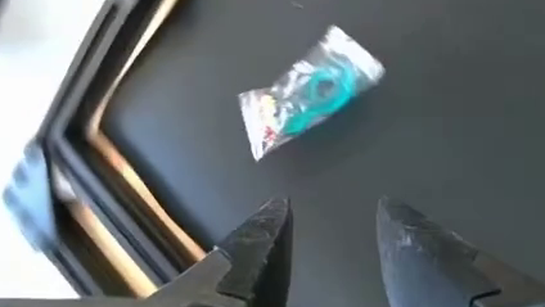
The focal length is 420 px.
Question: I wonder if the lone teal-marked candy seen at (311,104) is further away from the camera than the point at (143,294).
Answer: No.

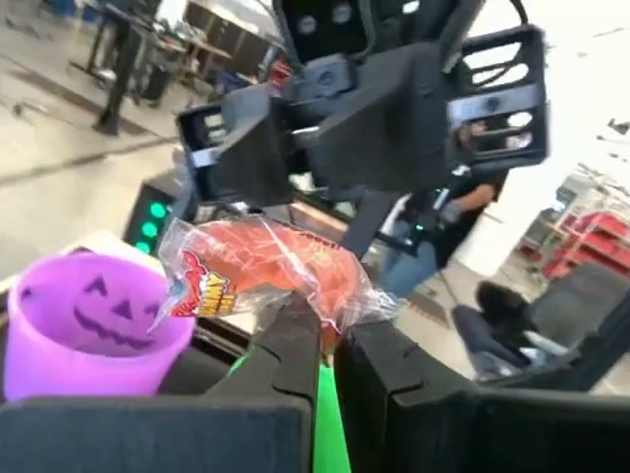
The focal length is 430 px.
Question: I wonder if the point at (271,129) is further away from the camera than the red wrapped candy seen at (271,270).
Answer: Yes.

